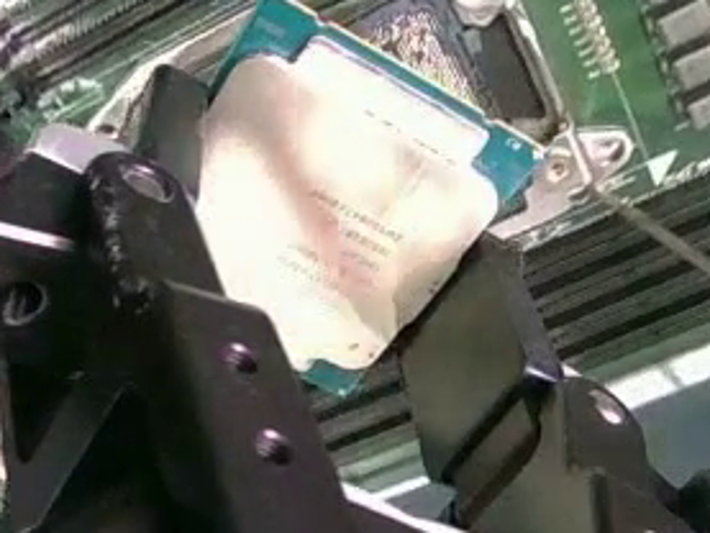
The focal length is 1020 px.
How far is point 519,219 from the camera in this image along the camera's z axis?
23.6cm

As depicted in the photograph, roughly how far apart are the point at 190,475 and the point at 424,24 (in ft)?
0.486

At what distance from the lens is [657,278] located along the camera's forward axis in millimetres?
247

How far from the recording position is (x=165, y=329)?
0.088 meters

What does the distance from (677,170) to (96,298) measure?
16.5cm

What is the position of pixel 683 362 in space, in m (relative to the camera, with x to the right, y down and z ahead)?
(0.081, 0.024, 0.262)

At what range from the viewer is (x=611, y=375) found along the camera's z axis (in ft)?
0.862

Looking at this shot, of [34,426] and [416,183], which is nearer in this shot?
[34,426]

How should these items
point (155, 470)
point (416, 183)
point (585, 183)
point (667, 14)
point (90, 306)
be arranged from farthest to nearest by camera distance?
point (585, 183), point (667, 14), point (416, 183), point (90, 306), point (155, 470)

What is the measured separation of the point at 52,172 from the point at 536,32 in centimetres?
12.4

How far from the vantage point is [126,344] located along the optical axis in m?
0.092

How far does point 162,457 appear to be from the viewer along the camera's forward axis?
8.1 centimetres

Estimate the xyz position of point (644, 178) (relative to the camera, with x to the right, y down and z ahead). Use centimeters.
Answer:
(6.4, -2.0, 23.4)

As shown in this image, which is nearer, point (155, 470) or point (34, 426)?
point (155, 470)

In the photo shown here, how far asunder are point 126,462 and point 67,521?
1.5cm

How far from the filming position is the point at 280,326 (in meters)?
0.156

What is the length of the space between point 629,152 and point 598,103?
0.045 ft

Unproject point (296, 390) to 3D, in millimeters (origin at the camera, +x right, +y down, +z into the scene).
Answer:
(-5, 11, 90)

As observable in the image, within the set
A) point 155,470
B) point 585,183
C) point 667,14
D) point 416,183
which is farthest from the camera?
point 585,183

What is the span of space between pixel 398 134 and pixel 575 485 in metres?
0.056

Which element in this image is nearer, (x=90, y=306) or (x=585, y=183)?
(x=90, y=306)

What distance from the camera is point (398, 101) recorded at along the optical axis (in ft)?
0.462

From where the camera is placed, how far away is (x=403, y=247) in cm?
14.9
